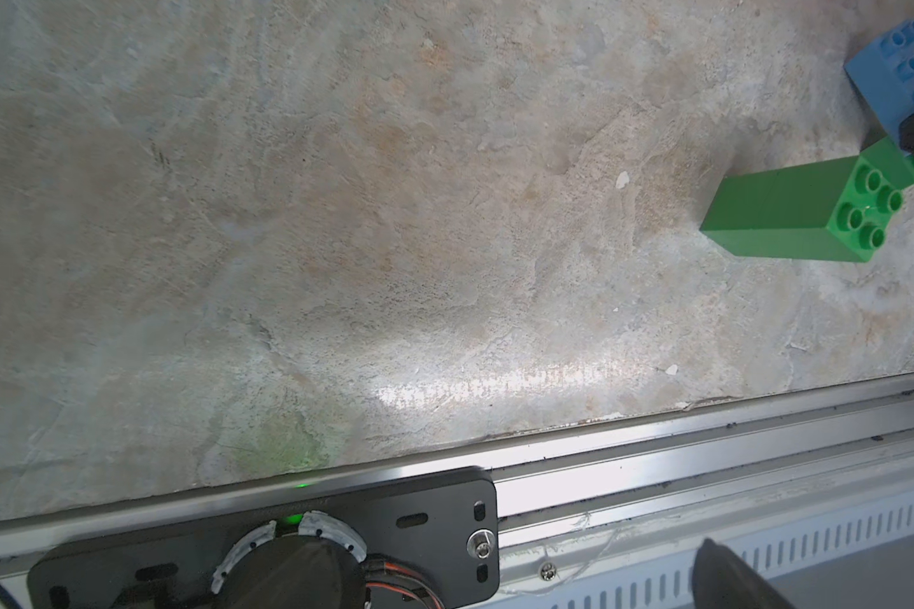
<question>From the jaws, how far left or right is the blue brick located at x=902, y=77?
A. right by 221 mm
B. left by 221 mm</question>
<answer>A</answer>
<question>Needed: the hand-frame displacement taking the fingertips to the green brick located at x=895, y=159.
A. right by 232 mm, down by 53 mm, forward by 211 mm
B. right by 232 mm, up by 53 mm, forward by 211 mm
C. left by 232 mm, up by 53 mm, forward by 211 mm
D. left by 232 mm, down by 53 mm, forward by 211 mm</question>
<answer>B</answer>
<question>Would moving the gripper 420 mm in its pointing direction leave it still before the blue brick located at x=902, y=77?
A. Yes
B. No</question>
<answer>B</answer>
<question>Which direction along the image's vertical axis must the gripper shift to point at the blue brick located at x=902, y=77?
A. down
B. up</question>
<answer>B</answer>
